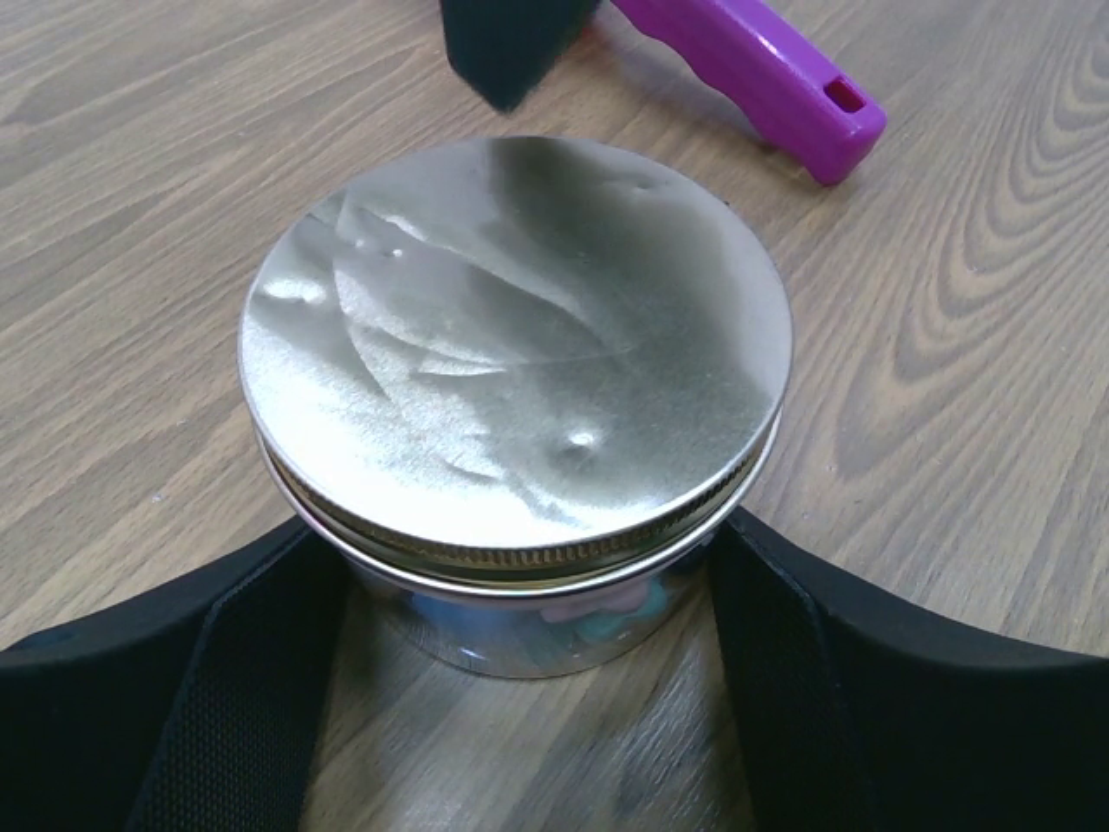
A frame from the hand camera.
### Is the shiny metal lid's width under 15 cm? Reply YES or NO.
YES

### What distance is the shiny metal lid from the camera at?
9.4 cm

